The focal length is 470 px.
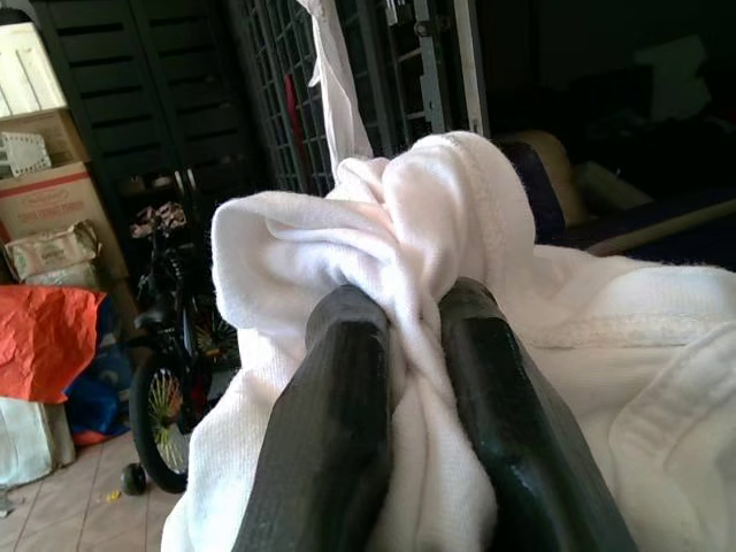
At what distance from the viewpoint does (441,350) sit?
7.1cm

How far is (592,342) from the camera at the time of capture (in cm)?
9.7

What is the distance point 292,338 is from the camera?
9.9cm

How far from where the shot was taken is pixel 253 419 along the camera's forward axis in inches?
3.46

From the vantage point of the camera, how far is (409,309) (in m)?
0.07

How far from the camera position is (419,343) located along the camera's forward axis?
71 millimetres

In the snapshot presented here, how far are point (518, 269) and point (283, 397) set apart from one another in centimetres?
5.8

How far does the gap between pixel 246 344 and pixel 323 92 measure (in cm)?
100.3

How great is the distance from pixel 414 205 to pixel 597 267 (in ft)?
0.17

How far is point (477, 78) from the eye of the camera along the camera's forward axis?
102.7 cm

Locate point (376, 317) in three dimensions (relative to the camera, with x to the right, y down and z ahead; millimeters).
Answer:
(1, 7, 72)

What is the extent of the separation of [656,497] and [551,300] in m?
0.04

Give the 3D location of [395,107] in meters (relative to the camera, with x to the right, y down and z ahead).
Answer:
(0.062, -0.382, 1.097)

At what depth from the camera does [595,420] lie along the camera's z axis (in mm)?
85

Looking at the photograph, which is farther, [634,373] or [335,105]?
[335,105]

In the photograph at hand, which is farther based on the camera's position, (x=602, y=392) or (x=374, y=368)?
(x=602, y=392)

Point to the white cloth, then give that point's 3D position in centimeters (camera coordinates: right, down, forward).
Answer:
(344, 231), at (-0.4, -0.7, 8.7)

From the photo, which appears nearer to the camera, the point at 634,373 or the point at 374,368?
the point at 374,368
